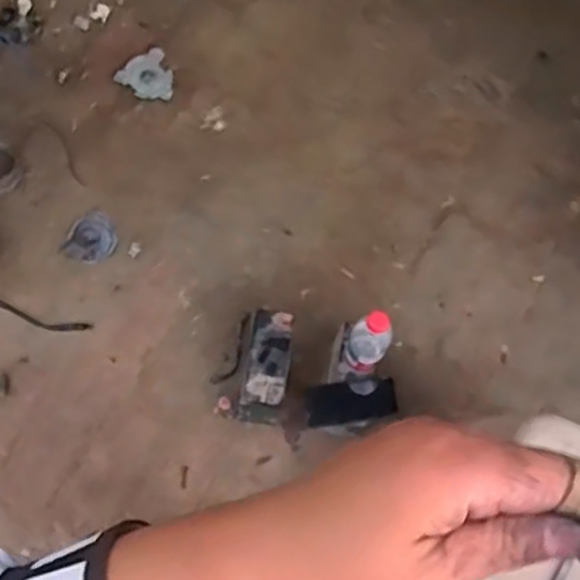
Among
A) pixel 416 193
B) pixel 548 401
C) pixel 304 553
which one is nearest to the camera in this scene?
pixel 304 553

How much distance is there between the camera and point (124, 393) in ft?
4.818

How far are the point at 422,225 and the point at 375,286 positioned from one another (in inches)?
6.44

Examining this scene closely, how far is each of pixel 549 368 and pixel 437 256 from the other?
12.29 inches

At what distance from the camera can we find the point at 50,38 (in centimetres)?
168.7

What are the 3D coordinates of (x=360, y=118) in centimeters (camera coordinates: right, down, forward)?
(14.6, -35.4, 167.3)

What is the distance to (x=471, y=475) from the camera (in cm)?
24.2

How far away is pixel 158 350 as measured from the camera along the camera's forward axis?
4.921ft

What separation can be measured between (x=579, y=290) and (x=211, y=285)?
724 millimetres

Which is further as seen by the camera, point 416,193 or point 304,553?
point 416,193

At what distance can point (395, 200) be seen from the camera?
1628 mm

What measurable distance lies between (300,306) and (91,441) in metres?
0.493

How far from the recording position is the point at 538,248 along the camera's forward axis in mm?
1567

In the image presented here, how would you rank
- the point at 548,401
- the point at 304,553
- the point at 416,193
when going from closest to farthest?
the point at 304,553
the point at 548,401
the point at 416,193

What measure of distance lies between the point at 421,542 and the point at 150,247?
53.07 inches

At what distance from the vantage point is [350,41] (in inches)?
67.85

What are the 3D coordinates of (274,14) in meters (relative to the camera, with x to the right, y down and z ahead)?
(-0.037, -0.587, 1.738)

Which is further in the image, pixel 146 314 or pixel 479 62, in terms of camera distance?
pixel 479 62

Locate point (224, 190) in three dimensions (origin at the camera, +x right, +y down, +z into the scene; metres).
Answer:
(-0.134, -0.196, 1.580)

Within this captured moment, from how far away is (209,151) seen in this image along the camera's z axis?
1.601 m

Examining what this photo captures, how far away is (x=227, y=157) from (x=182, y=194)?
0.390 feet

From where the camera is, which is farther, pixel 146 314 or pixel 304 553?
pixel 146 314

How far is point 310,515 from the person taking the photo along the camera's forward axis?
0.849 ft
